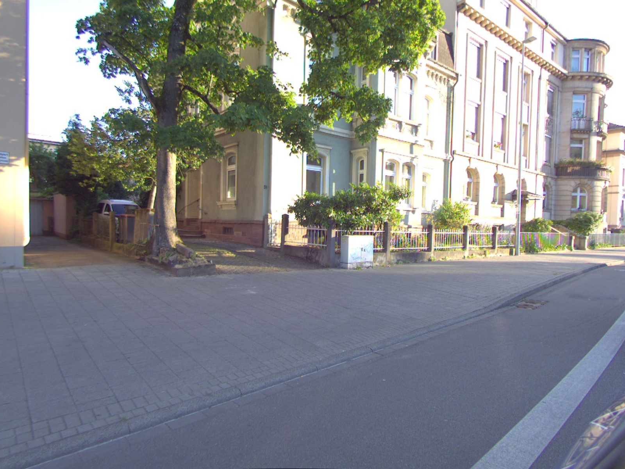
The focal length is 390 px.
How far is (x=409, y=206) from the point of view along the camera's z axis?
57.9ft

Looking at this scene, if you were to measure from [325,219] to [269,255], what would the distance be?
230 cm

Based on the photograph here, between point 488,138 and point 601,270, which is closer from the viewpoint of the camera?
point 601,270

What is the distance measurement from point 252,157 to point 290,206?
3.18m

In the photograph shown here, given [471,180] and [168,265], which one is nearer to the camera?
[168,265]

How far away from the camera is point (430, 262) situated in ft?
45.3

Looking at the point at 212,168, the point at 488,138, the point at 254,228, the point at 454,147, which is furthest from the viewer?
the point at 488,138

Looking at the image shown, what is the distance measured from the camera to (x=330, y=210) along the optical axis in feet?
37.2

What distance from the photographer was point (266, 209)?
14275mm

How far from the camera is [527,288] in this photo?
969 cm

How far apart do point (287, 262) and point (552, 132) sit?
2991cm

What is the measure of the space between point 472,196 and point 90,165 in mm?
21083

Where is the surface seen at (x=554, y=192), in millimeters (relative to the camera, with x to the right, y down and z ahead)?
(19725, -3342, 32738)

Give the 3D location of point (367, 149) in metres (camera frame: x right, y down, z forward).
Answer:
(2.30, -3.46, 16.44)

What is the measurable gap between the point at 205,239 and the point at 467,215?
14.0 m

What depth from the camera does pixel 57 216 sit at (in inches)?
910

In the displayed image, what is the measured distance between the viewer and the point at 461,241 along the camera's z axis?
1750cm

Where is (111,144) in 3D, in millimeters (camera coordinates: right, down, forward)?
(-6387, -2756, 11943)

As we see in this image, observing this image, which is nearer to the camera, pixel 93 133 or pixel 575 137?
pixel 93 133

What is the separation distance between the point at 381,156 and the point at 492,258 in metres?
6.01

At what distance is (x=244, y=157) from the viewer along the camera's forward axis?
1533 centimetres

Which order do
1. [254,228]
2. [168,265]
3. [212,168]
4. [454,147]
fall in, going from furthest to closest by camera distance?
[454,147]
[212,168]
[254,228]
[168,265]

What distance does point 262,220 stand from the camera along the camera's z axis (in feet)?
46.4
